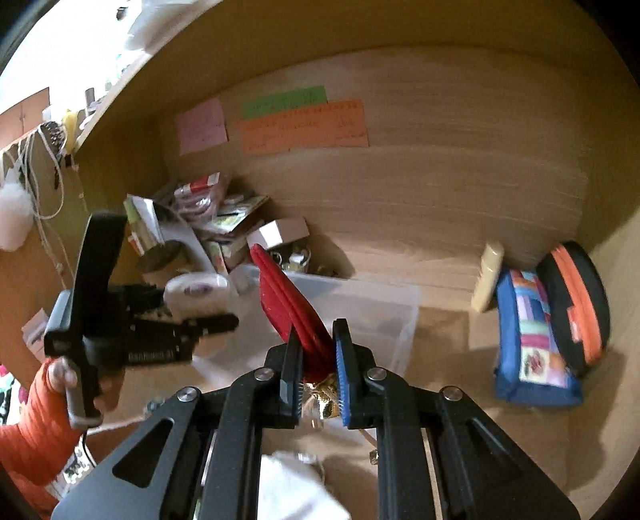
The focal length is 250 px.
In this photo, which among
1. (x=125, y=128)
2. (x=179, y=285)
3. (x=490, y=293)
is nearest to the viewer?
(x=179, y=285)

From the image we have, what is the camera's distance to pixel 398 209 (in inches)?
12.87

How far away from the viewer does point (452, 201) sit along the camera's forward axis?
28.5cm

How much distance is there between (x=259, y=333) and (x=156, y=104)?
0.379 metres

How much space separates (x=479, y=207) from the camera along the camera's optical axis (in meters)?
0.272

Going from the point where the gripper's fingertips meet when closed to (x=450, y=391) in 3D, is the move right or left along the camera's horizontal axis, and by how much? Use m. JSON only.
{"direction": "right", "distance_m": 0.046}

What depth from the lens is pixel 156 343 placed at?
0.132 metres

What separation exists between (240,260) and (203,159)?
21.5cm

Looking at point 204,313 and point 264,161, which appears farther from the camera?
point 264,161

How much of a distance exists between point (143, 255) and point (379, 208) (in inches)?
15.57

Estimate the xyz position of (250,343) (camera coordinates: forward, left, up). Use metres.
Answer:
(0.321, 0.090, -0.107)

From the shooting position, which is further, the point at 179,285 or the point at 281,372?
the point at 179,285

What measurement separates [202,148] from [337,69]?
28.3 centimetres

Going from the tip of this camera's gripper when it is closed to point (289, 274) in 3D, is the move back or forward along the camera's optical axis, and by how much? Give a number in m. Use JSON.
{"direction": "forward", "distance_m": 0.192}

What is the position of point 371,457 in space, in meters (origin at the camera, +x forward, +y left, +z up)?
(0.178, -0.053, -0.181)

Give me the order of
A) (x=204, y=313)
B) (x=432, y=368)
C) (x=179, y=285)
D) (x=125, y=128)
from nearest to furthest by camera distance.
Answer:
(x=204, y=313) < (x=179, y=285) < (x=432, y=368) < (x=125, y=128)

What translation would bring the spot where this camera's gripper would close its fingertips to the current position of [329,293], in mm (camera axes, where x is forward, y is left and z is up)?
(183, -16, 3)

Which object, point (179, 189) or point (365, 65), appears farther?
point (179, 189)

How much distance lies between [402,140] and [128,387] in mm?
523

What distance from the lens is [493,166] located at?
232 mm

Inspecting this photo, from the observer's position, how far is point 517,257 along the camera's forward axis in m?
0.275

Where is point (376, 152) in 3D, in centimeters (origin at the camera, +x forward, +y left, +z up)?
(29.3, -7.9, 14.9)

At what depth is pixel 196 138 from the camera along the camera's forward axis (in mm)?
379

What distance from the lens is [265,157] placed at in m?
0.360

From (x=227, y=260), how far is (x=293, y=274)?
4.75 inches

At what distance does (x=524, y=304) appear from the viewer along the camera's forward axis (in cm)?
20.5

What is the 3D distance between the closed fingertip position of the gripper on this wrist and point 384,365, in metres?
0.174
